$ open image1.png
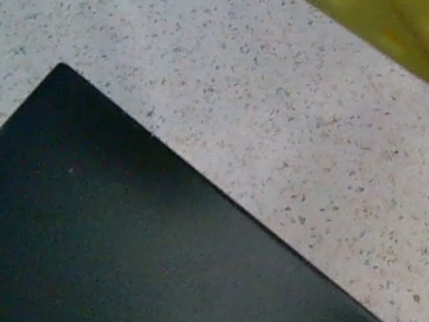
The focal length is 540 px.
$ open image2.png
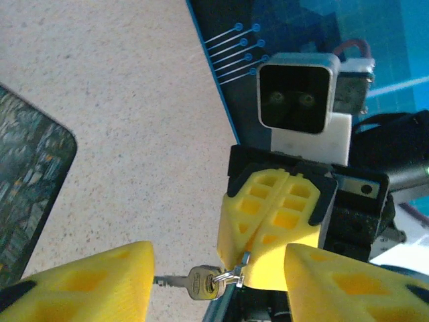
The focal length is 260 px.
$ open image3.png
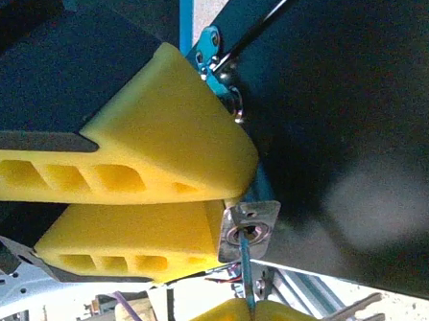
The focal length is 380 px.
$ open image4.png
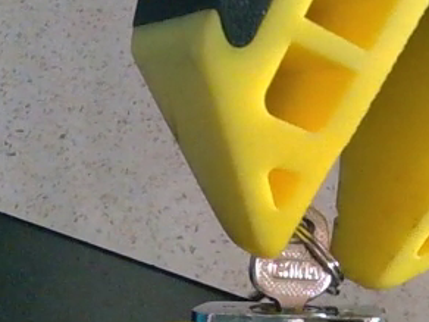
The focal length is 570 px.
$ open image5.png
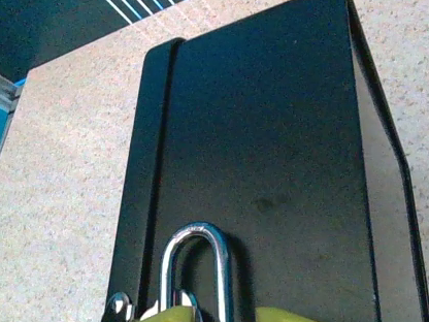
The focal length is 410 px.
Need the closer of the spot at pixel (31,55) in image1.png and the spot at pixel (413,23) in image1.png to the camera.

Depth-wise, of the spot at pixel (31,55) in image1.png and the spot at pixel (413,23) in image1.png, the nearer is the spot at pixel (413,23) in image1.png.

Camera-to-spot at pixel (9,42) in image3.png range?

From where the picture was taken, the spot at pixel (9,42) in image3.png is about 11.0 cm away.

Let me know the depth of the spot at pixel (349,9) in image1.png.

The spot at pixel (349,9) in image1.png lies at roughly 9.5 cm from the camera.

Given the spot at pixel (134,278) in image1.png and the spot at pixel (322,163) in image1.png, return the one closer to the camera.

Of the spot at pixel (134,278) in image1.png and the spot at pixel (322,163) in image1.png, the camera is closer to the spot at pixel (134,278) in image1.png.

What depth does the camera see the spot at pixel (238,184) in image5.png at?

The camera sees the spot at pixel (238,184) in image5.png at a depth of 12.7 cm.

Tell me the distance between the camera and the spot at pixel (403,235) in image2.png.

The camera sees the spot at pixel (403,235) in image2.png at a depth of 26.3 cm.

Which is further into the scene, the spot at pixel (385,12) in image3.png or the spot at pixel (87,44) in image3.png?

As for the spot at pixel (385,12) in image3.png and the spot at pixel (87,44) in image3.png, the farther away is the spot at pixel (87,44) in image3.png.

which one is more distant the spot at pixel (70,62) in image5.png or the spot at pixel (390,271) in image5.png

For the spot at pixel (70,62) in image5.png versus the spot at pixel (390,271) in image5.png, the deeper object is the spot at pixel (70,62) in image5.png.

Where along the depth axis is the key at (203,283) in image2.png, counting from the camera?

From the lens, the key at (203,283) in image2.png is about 11.2 cm away.

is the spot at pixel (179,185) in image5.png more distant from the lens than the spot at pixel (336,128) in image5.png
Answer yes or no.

Yes

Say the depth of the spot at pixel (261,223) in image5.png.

The spot at pixel (261,223) in image5.png has a depth from the camera of 11.7 cm.

